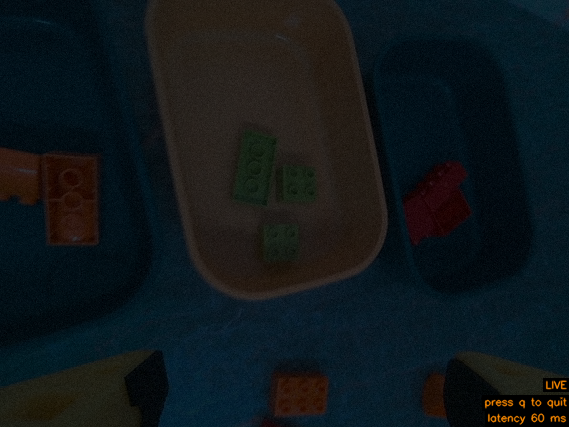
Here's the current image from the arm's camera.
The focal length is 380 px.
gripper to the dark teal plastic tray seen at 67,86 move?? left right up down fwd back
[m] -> The move is 0.186 m to the left, 0.047 m up and 0.236 m forward.
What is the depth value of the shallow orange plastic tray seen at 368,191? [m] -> I'd estimate 0.327 m.
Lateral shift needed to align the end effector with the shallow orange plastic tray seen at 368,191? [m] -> Something like 0.054 m to the right.
